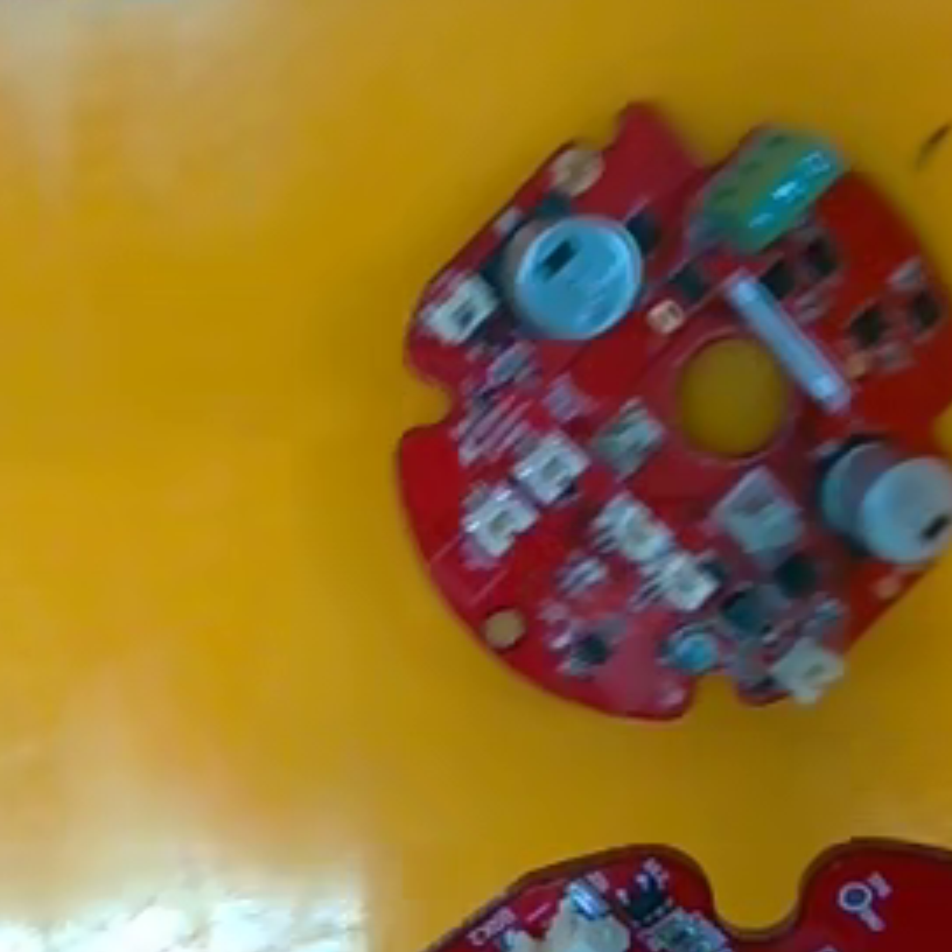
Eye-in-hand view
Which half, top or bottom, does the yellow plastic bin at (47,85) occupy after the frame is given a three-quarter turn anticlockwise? top
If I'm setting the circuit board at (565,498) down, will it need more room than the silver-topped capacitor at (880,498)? yes
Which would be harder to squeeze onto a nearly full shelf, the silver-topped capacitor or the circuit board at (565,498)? the circuit board
